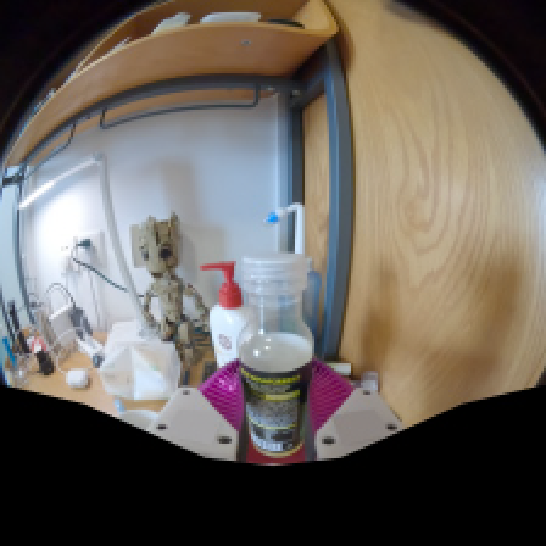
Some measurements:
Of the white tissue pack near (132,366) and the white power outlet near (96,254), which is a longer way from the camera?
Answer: white power outlet
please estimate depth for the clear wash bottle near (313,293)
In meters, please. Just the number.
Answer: 0.344
